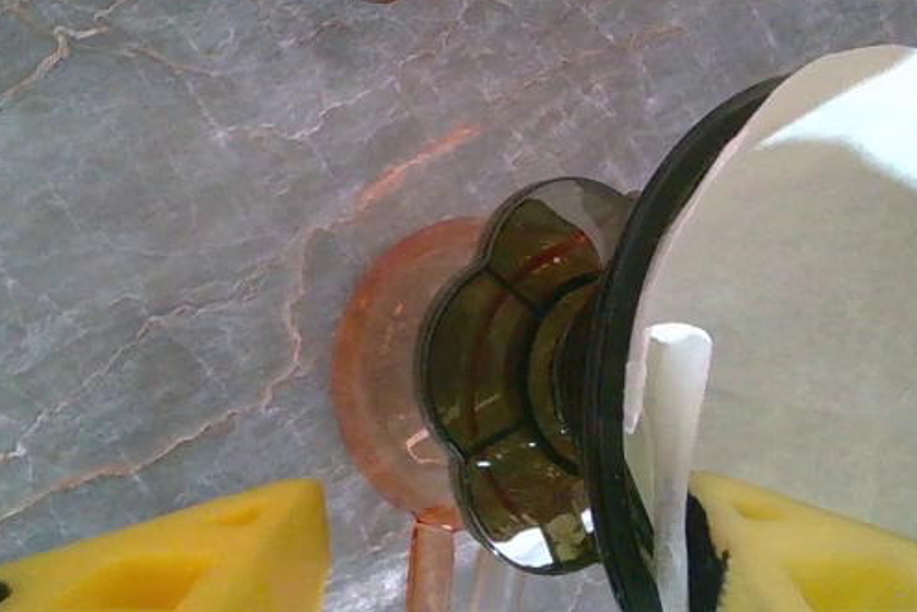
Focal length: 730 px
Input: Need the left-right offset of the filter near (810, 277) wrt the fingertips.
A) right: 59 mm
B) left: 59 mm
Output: A
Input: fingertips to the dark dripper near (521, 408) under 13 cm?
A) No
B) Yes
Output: B
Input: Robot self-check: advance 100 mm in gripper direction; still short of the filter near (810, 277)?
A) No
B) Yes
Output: A
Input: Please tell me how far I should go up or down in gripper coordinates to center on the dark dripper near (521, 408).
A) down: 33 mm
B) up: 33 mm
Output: A
